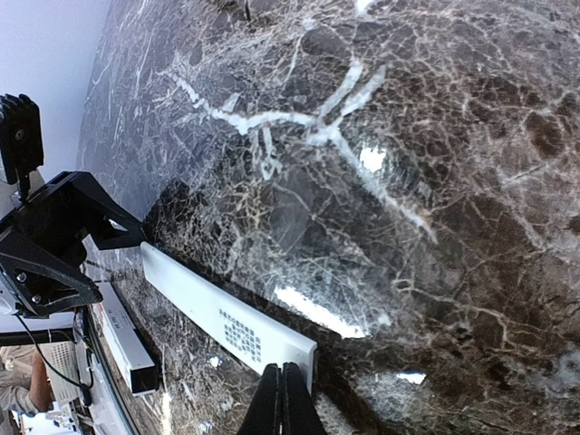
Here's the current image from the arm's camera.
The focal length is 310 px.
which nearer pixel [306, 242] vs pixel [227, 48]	pixel [306, 242]
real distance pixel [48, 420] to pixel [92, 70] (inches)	150
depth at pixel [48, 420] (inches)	90
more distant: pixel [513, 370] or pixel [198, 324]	pixel [198, 324]
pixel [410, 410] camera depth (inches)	3
